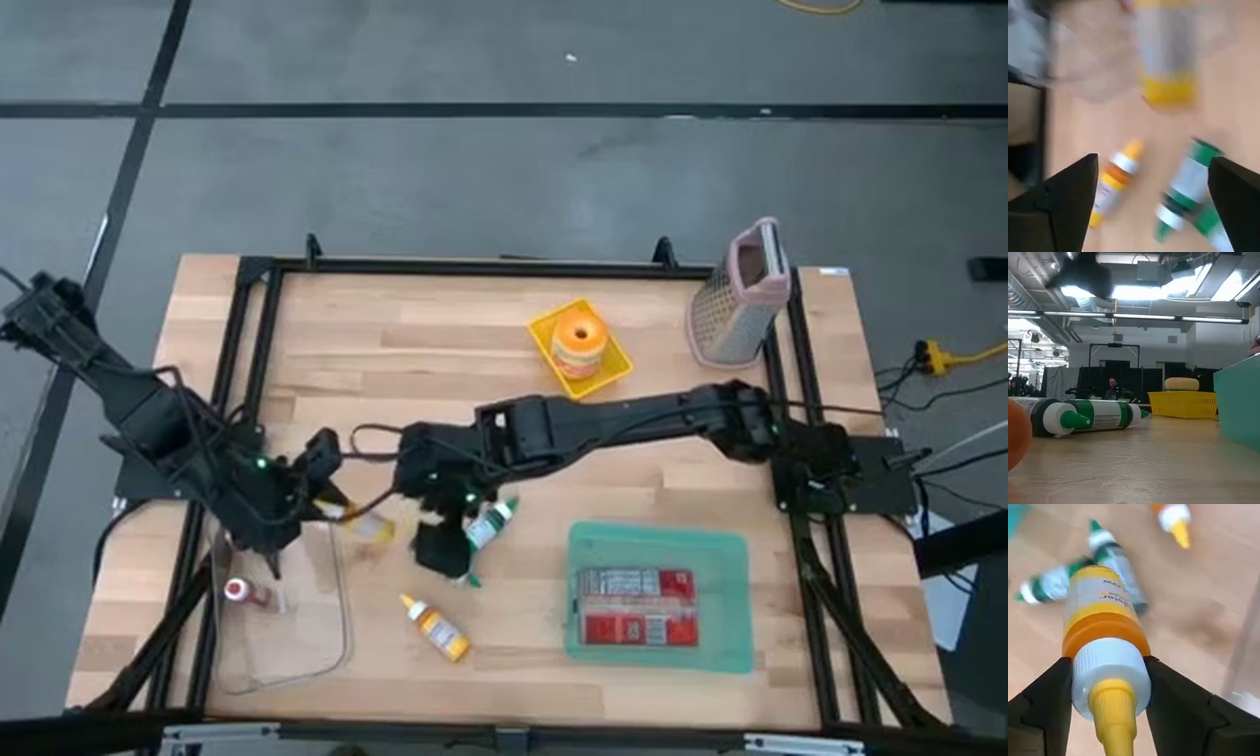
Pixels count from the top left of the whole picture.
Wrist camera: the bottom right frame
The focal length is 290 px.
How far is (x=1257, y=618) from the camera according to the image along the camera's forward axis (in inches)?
10.75

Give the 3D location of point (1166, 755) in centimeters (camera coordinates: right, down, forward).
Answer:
(0.9, 3.5, 8.5)

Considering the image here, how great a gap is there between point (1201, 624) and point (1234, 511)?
11.0cm

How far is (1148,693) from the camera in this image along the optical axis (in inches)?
3.71

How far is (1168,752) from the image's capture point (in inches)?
3.32

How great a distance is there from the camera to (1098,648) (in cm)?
9.6

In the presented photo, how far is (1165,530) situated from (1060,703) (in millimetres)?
252

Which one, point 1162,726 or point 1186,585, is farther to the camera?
point 1186,585

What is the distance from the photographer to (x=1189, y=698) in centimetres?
7.6

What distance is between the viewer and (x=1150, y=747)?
0.994 feet

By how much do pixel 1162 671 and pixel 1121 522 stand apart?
27.0cm

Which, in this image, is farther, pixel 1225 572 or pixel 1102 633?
pixel 1225 572

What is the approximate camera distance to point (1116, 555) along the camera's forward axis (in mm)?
294

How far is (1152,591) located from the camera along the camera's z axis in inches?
12.18

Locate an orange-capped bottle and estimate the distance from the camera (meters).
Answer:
[1103,636], 0.105 meters

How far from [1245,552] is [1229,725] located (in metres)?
0.246

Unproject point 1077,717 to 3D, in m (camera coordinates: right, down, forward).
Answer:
(-0.068, 0.104, 0.337)

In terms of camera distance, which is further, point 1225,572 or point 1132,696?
point 1225,572
